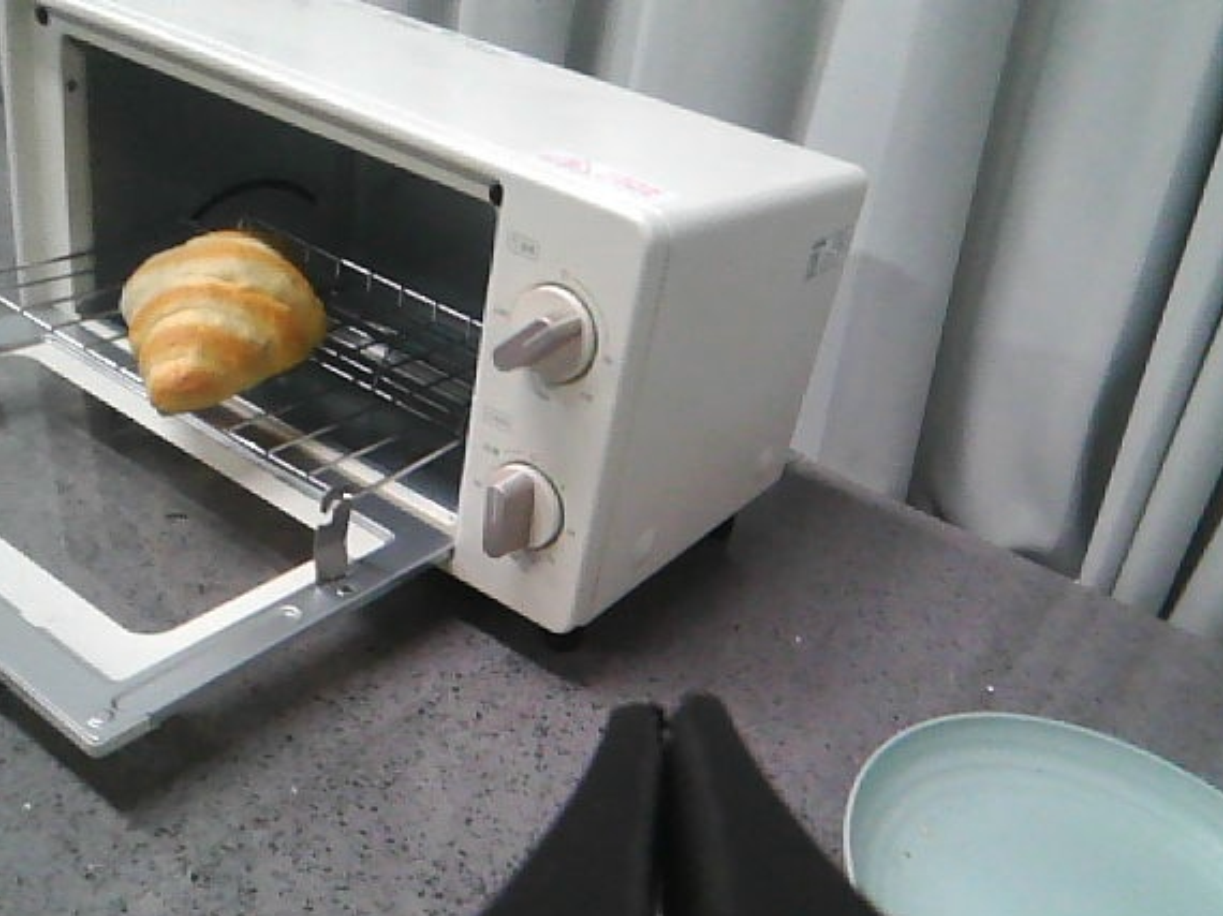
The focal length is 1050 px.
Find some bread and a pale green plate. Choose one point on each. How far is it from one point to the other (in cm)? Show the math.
Bread: at (224, 316), depth ≈ 44.1 cm
Pale green plate: at (1101, 891), depth ≈ 40.9 cm
Difference across the image ≈ 42.0 cm
Depth difference = 44.1 − 40.9 = 3.2 cm
Total distance = √(difference across the image² + depth difference²) = √(42.0² + 3.2²) = 42.1 cm
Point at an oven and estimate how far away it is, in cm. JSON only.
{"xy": [571, 273], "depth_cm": 37.5}
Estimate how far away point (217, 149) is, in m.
0.582
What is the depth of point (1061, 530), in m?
0.644
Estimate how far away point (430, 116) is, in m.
0.402
